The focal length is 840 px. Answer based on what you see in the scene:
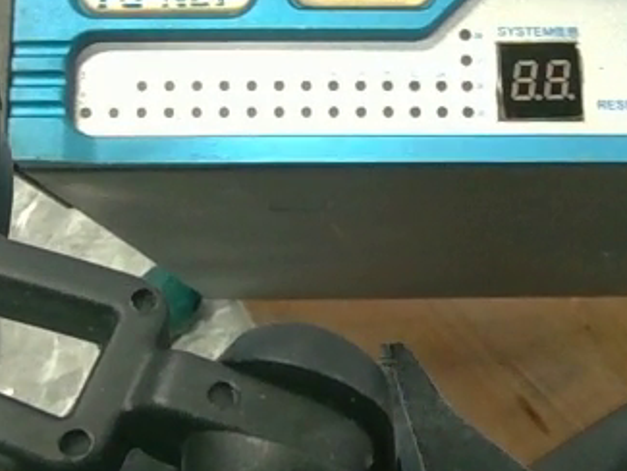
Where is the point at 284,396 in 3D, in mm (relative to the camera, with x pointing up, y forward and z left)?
(-21, 110, 4)

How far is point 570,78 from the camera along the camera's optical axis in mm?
157

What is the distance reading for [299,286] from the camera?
374 millimetres

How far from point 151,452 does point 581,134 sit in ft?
0.328

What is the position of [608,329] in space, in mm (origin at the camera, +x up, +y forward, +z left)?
(-48, 422, -152)

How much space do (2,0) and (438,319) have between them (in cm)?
30.7

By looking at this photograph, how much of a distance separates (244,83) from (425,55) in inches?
1.36

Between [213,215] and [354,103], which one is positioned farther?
[213,215]

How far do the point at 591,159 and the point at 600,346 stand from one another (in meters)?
0.288

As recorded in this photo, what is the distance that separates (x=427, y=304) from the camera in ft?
1.421

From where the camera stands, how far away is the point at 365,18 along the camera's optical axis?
6.14 inches

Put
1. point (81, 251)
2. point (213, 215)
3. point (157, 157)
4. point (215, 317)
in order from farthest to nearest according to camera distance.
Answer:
point (81, 251)
point (215, 317)
point (213, 215)
point (157, 157)

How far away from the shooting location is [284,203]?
18.8 cm

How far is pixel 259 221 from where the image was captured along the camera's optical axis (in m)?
0.210

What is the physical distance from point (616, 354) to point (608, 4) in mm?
292

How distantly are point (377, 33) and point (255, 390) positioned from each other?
0.078 m

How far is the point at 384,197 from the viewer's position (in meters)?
0.183

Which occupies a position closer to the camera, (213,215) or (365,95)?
(365,95)

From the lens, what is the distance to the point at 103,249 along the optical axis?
1.575ft

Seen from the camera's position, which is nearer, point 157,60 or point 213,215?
point 157,60

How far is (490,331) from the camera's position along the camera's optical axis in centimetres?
42.4

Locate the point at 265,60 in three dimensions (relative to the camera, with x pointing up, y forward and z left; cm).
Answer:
(3.3, 15.8, 0.9)

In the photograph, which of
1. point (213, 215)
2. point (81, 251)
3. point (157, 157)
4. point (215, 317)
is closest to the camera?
point (157, 157)
